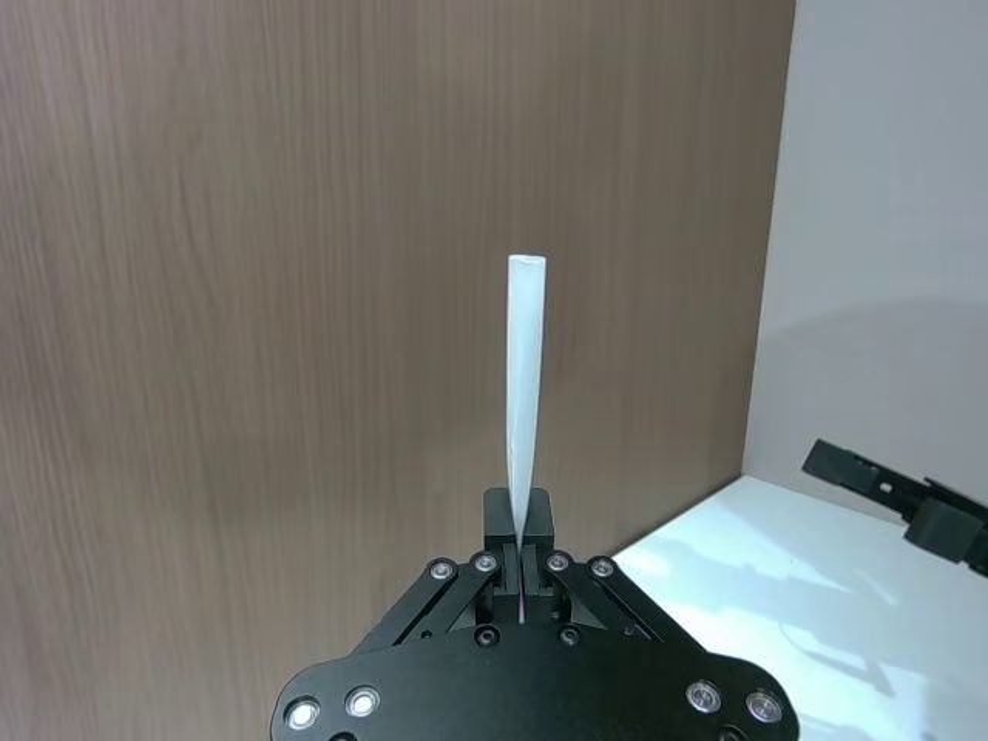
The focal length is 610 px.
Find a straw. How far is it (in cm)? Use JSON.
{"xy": [524, 400], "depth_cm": 15.6}
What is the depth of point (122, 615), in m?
0.314
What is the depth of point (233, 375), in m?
0.328
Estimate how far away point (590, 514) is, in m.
0.596
